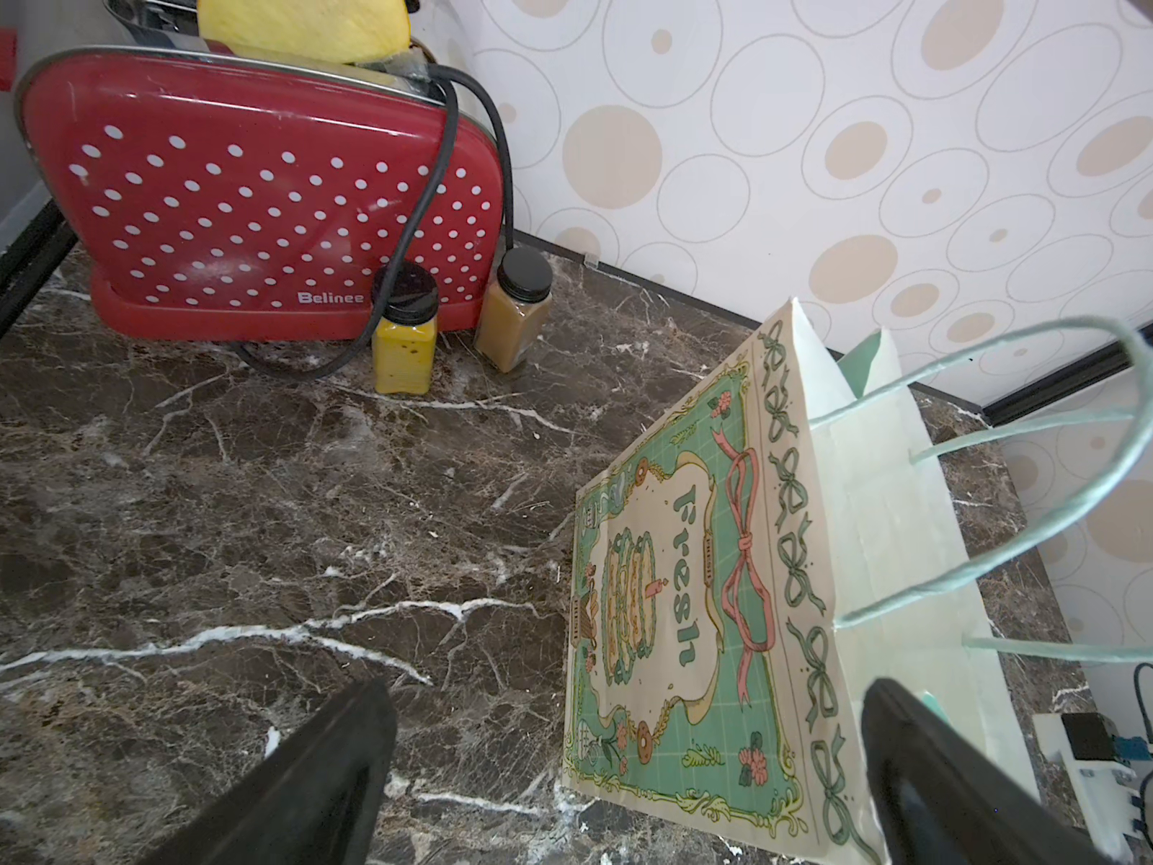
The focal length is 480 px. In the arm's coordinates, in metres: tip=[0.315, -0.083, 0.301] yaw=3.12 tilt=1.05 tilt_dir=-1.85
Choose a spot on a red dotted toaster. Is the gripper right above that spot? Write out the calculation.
Red dotted toaster: pixel (235, 175)
Going straight down, the gripper lands at: (443, 725)
Error right in the picture ≈ -0.172 m
Error up in the picture ≈ 0.247 m
Picture right, in the arm's axes = (cos(yaw), sin(yaw)) = (cos(3.12), sin(3.12)) = (-1.000, 0.022)
Picture up, in the arm's axes = (-sin(yaw), cos(yaw)) = (-0.022, -1.000)
Move = error right × picture right + error up × picture up = -0.172 × (-1.000, 0.022) + 0.247 × (-0.022, -1.000) = (0.167, -0.251) m
Target = tip + move = (0.315, -0.083) + (0.167, -0.251) = (0.482, -0.334) m
Distance to move = √(0.167² + (-0.251)²) = 0.301 m
Lined up (within 0.02 m)? 0.301 ≥ 0.02, so no
